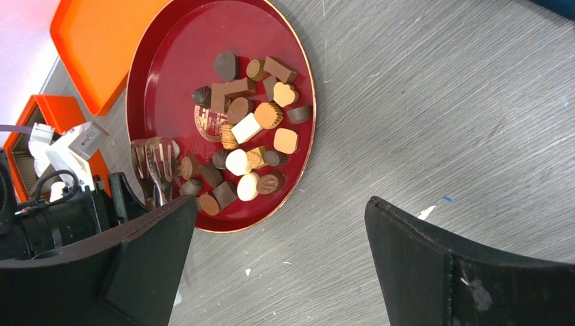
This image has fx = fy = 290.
gripper lateral delta to the tan square at <286, 138>: right: 6 mm
L/R of the red tray at <198, 28> w.r.t. gripper: left
the chocolate at <300, 115> L-R distance from jaws: right: 21 mm
